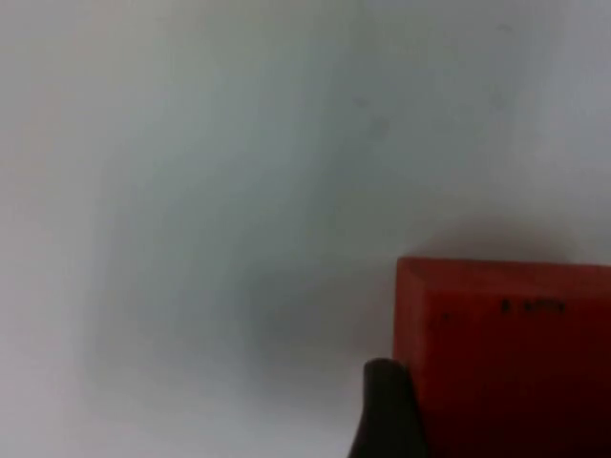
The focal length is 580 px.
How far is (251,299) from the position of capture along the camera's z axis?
14.5cm

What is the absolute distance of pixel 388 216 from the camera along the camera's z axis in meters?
0.145

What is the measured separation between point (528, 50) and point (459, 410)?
0.088 metres

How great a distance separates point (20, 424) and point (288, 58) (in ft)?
0.363

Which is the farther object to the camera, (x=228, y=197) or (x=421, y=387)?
(x=228, y=197)

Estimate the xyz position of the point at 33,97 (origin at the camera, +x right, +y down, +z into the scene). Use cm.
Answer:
(-6.5, -3.5, 14.0)

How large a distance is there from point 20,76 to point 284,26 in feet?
0.210

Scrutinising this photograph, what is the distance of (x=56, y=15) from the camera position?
140mm

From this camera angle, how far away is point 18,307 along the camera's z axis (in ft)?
0.466

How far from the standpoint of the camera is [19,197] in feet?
0.463

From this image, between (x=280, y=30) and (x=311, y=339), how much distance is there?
76 mm

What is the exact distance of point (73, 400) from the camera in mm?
143

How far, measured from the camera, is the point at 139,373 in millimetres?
144

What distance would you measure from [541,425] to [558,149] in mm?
72

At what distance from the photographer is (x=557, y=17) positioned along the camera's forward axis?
0.467 ft

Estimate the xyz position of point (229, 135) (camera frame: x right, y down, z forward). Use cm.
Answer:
(-1.8, -2.7, 14.3)

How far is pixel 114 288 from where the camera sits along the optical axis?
0.469 feet

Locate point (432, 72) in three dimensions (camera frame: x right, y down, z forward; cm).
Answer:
(3.1, -4.1, 13.9)

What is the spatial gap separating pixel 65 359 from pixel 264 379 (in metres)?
0.049

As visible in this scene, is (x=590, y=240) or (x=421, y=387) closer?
(x=421, y=387)

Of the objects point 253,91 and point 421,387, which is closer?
point 421,387
